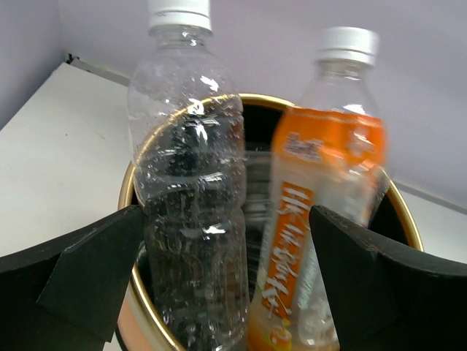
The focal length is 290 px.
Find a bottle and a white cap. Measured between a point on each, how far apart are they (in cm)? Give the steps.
Bottle: pixel (330, 148), depth ~ 16.1 cm
White cap: pixel (344, 43), depth ~ 17.4 cm
Gap in the image plane ~ 6.7 cm
Depth gap = 17.4 - 16.1 = 1.3 cm
Straight-line distance = sqrt(gap in the image plane**2 + depth gap**2) = sqrt(6.7**2 + 1.3**2) = 6.8 cm
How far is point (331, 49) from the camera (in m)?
0.18
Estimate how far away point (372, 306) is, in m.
0.08
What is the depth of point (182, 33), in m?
0.14
